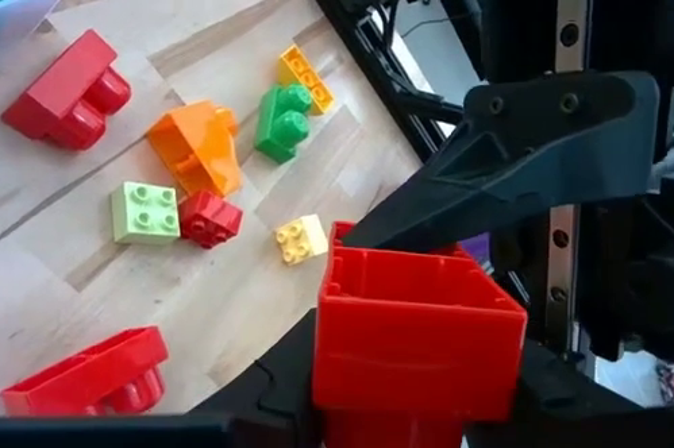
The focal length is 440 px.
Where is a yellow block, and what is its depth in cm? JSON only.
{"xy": [296, 72], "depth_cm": 41.1}
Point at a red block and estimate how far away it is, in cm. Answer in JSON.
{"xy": [77, 93], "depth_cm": 23.1}
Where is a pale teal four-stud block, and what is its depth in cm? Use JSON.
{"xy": [143, 201], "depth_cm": 25.3}
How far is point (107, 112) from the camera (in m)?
0.260
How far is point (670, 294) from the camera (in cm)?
13.3
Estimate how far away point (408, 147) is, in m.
0.594
